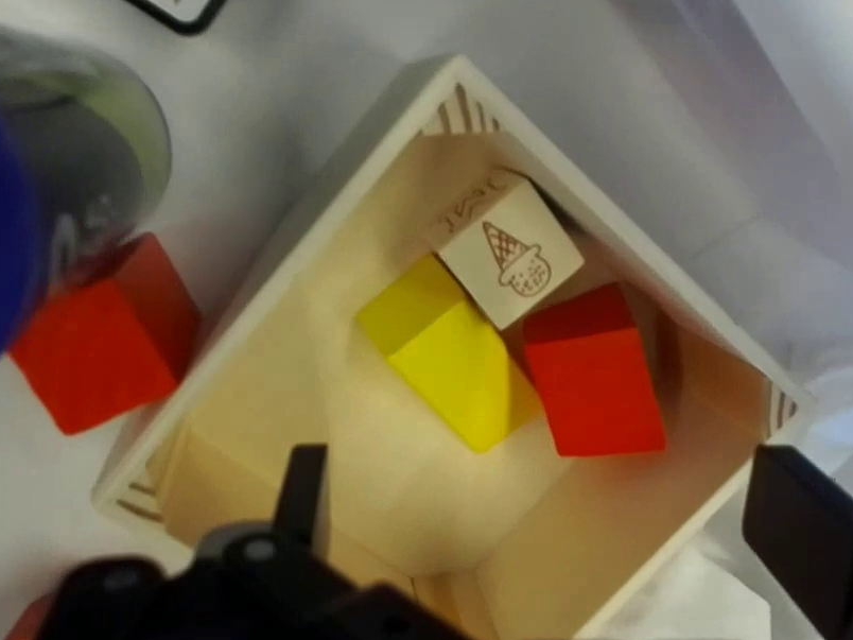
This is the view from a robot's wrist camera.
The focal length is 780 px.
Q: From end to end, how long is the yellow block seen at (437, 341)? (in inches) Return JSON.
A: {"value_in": 2}
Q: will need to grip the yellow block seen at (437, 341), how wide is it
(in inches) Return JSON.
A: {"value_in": 1}
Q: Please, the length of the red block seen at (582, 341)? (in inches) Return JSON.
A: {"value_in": 2}
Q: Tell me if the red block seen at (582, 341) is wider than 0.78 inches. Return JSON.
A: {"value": true}
